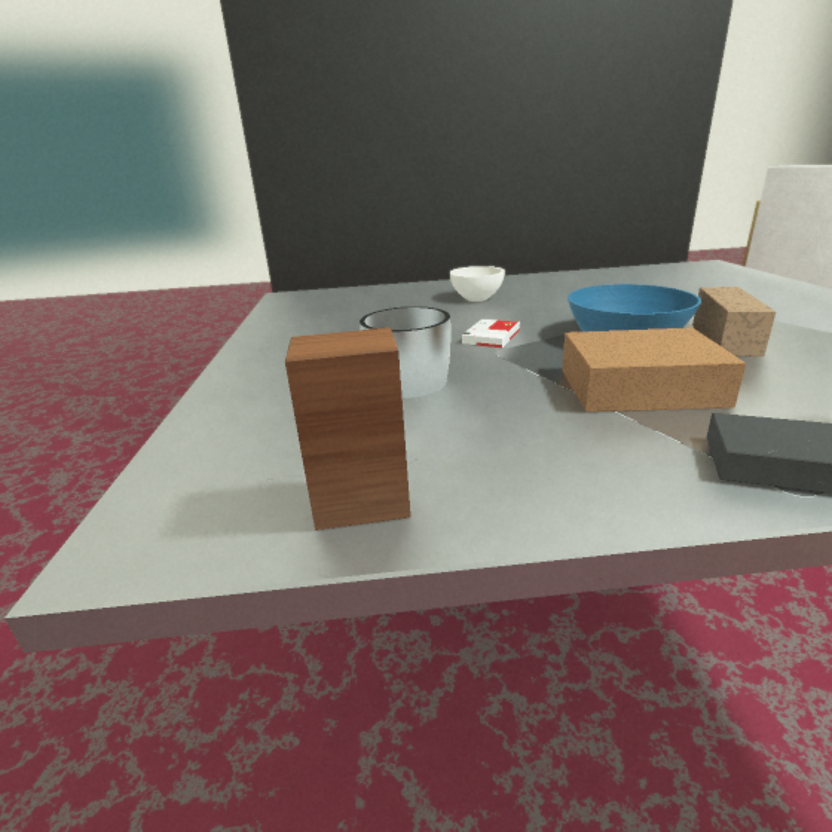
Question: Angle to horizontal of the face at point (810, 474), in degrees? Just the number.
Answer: 90

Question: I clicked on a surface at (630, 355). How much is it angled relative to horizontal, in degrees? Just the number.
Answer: 0

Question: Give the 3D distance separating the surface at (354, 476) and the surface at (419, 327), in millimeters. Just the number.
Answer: 254

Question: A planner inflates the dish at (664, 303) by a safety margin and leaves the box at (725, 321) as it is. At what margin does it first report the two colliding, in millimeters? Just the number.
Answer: 12

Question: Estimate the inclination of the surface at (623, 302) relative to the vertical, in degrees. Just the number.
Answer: 28

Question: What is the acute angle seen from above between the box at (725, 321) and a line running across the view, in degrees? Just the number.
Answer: 77

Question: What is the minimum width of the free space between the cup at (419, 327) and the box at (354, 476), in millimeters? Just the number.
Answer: 130

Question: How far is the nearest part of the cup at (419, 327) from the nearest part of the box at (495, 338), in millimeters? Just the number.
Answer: 86

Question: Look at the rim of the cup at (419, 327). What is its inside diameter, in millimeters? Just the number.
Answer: 74

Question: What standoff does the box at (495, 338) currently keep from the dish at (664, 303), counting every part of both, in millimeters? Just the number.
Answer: 63

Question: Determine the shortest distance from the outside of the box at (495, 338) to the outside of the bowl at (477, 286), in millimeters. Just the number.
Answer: 113

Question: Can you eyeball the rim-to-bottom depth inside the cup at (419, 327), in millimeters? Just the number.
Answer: 58

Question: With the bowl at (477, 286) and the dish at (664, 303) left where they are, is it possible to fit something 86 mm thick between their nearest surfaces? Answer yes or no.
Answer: Yes.

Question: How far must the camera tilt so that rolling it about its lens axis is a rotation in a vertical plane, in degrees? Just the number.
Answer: 26

